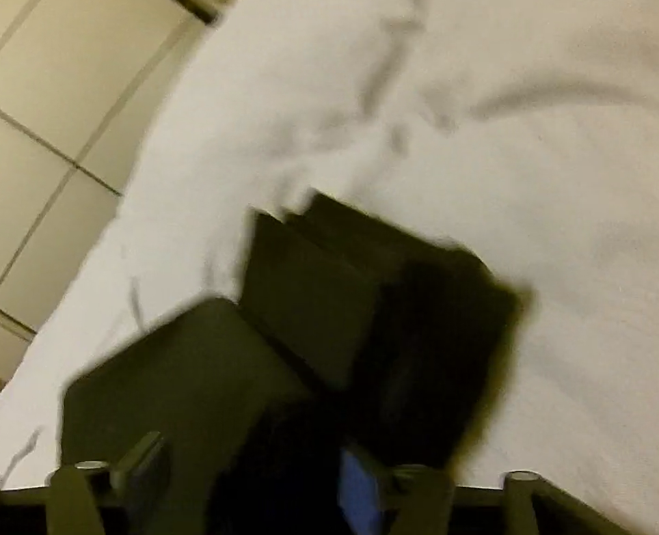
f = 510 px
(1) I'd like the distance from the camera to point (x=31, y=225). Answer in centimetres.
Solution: 190.4 centimetres
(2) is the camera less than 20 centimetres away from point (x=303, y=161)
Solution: No
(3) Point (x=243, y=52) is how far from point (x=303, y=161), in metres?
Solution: 0.257 metres
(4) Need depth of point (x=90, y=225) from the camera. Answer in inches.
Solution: 78.7 inches
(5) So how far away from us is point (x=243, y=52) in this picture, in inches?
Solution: 22.6 inches
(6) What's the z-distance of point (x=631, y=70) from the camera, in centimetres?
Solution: 16.7 centimetres
